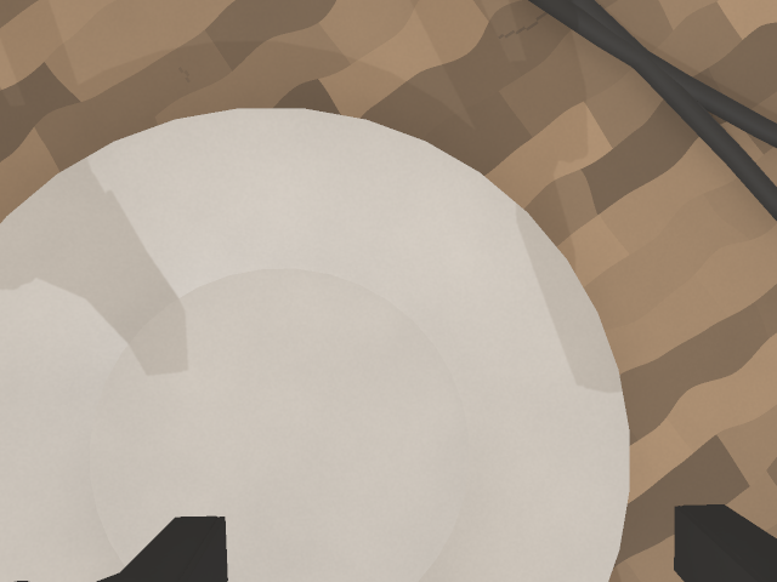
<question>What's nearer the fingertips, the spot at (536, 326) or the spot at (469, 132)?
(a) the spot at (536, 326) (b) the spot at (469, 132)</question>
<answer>a</answer>
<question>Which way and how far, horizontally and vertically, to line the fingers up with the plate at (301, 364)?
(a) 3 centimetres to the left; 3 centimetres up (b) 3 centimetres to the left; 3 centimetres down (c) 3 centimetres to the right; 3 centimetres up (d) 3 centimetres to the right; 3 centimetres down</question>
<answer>a</answer>
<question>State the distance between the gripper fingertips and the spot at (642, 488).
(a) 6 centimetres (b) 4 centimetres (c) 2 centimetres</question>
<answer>a</answer>
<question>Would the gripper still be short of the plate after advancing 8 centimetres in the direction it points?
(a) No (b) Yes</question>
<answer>a</answer>
